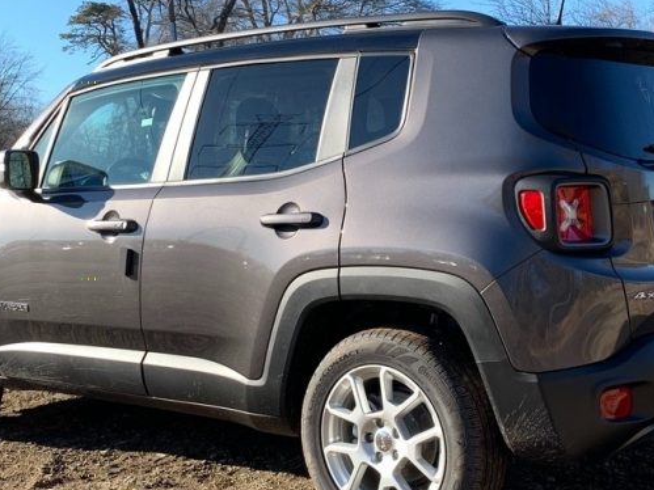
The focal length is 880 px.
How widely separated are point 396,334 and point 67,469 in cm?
198

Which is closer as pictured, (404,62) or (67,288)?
(404,62)

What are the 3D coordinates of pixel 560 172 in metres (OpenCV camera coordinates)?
(0.78, -0.24, 2.93)

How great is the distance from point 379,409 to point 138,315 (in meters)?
1.20

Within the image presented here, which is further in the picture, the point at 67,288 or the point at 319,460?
the point at 67,288

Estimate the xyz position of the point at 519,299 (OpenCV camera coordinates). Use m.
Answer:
(0.63, 0.18, 2.86)

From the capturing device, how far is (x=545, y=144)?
297 cm

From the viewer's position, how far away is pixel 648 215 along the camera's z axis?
10.2 ft

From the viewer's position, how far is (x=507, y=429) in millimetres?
2936

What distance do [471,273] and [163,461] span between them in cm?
213

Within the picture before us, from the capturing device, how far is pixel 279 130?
3.60 meters

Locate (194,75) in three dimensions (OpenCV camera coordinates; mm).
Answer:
(-600, -771, 3980)

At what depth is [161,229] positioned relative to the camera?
3760mm

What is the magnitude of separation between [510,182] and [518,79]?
1.40ft

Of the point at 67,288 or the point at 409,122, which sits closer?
the point at 409,122

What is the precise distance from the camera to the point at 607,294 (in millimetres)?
2884

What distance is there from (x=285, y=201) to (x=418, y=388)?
888 millimetres

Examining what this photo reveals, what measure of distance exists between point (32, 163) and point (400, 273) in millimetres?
2240

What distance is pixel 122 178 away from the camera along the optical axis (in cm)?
412

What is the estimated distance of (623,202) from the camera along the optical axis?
3019 millimetres

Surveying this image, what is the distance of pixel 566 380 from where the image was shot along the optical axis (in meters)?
2.85
